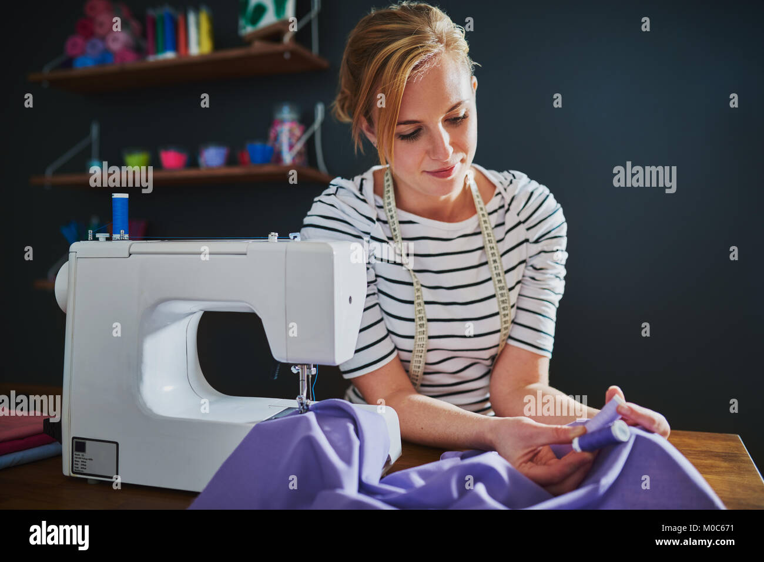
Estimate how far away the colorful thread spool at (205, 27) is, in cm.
262.9
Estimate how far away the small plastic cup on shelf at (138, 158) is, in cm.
282.2
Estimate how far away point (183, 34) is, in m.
2.646
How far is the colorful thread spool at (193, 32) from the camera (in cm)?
262.7
